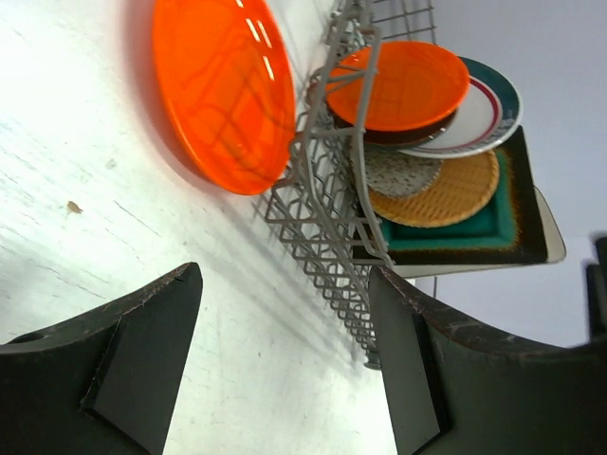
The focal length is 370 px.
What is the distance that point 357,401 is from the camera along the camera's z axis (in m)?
0.525

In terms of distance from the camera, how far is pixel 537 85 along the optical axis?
0.606 m

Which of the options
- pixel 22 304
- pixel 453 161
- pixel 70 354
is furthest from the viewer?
pixel 453 161

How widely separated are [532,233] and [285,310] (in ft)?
0.919

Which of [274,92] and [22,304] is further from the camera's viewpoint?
[274,92]

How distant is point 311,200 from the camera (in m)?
0.245

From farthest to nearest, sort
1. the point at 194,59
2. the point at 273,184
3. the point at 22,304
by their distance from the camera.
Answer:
the point at 273,184 → the point at 194,59 → the point at 22,304

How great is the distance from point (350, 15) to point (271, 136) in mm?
120

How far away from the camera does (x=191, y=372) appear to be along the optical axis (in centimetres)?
23.0

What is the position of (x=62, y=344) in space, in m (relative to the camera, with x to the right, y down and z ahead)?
(-0.043, 0.021, 0.068)

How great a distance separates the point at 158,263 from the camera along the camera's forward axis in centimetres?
20.9

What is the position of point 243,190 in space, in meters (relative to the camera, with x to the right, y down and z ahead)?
(-0.035, -0.027, 0.249)

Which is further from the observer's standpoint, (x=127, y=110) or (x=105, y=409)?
(x=127, y=110)

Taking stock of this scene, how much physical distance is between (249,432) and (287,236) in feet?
0.534

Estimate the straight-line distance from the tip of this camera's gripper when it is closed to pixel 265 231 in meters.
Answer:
0.162

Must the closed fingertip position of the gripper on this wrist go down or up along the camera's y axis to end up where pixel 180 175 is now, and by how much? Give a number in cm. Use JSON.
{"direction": "up", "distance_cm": 5.0}

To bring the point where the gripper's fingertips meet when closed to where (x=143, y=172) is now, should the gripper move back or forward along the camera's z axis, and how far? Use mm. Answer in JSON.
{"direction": "forward", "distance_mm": 50}

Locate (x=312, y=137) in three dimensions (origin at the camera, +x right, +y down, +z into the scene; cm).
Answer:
(1.0, -5.9, 23.4)

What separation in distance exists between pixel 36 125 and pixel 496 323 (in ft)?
3.209

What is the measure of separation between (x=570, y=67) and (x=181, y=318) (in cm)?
69.7

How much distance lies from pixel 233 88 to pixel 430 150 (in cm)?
25.6

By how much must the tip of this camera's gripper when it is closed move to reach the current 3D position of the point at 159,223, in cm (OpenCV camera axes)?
(-7.1, -2.1, 5.9)

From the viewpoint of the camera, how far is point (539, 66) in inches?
22.75

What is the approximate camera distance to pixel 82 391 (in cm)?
7.0

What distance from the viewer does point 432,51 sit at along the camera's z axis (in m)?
0.412

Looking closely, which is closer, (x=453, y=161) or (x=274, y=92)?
(x=274, y=92)

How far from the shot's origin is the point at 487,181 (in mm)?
448
